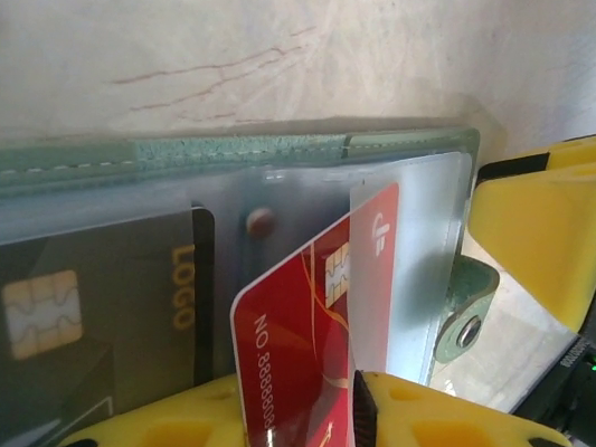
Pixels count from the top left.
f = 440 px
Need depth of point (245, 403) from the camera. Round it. 7 cm
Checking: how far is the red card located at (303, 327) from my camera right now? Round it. 8 cm
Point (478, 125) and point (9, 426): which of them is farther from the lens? point (478, 125)
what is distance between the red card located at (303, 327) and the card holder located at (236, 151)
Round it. 3 cm
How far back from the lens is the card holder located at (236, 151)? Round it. 8 cm
